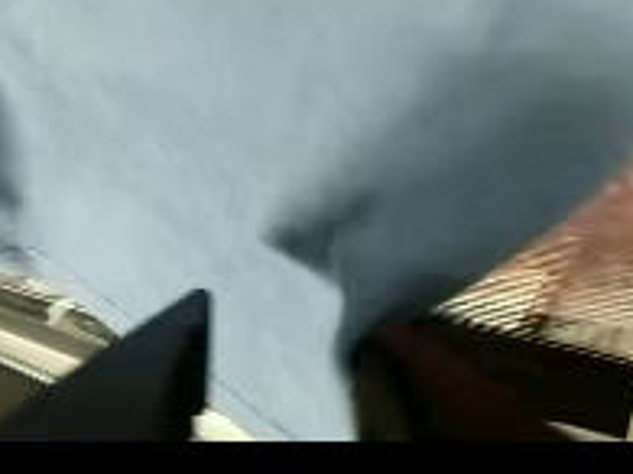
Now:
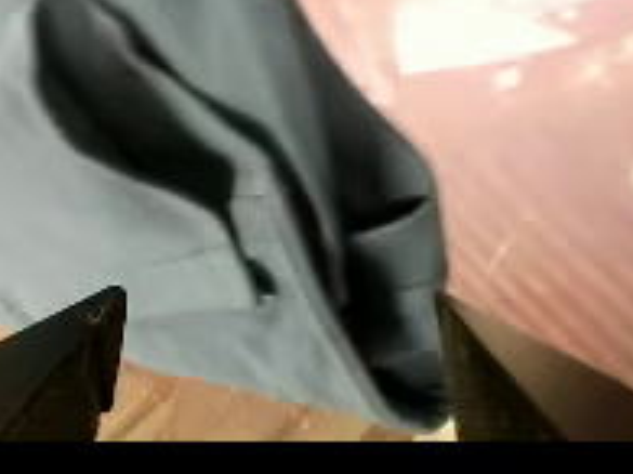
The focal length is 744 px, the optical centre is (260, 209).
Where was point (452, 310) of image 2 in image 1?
on the gripper
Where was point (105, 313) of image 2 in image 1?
on the gripper
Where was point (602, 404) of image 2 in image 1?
on the gripper
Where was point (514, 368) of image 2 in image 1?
on the gripper
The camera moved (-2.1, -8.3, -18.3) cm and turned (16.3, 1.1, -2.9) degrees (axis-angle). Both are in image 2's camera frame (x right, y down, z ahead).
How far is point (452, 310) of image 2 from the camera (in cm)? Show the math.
Match in image 1: it moves with the camera, so can't triangulate
Depth by eye ≈ 18.5 cm
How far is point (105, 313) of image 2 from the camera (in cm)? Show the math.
Match in image 1: it moves with the camera, so can't triangulate
Depth by eye ≈ 17.9 cm
